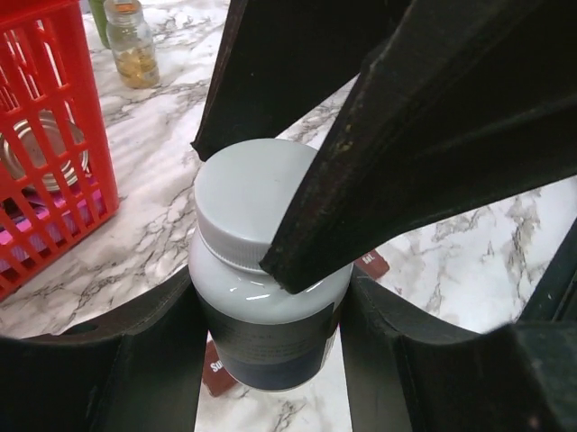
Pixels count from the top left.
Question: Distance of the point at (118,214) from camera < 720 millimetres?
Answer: Yes

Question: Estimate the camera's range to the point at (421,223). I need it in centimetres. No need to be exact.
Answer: About 8 centimetres

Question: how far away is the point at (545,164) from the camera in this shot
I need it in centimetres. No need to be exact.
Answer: About 7 centimetres

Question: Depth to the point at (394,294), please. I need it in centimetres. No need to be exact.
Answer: About 10 centimetres

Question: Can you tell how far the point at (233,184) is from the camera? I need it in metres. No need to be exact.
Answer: About 0.09 metres

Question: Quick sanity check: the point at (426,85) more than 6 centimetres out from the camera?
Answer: No

